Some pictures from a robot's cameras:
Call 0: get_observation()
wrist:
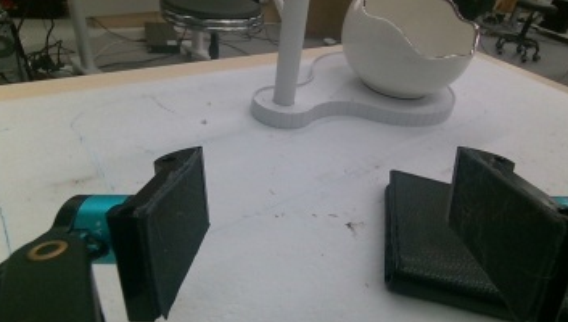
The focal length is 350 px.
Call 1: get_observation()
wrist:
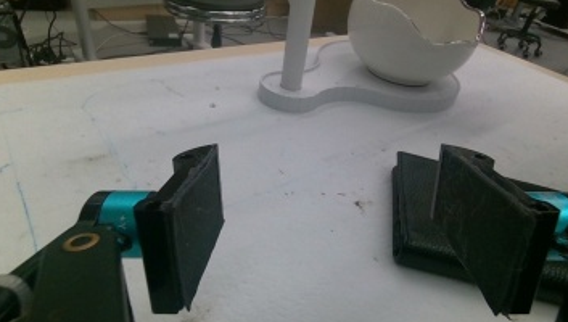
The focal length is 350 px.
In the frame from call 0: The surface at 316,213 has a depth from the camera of 9.1 inches.
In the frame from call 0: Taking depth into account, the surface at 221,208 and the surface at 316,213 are 2.4 inches apart.
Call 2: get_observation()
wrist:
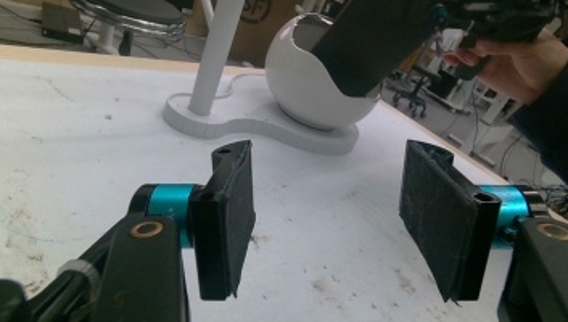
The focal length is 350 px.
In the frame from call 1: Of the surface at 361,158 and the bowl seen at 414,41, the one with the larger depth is the bowl seen at 414,41.
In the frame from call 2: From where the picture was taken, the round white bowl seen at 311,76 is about 13.4 inches away.
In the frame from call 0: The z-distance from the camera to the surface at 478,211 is 3.6 inches.
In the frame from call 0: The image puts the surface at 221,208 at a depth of 8.9 inches.
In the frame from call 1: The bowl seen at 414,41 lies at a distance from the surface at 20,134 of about 12.6 inches.
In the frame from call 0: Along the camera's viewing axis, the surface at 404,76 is 12.9 inches out.
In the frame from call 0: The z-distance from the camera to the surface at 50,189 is 8.7 inches.
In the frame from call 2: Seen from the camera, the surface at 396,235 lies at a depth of 11.8 inches.
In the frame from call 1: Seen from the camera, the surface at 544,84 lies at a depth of 19.1 inches.
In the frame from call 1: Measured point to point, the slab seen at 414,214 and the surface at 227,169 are 4.9 inches apart.
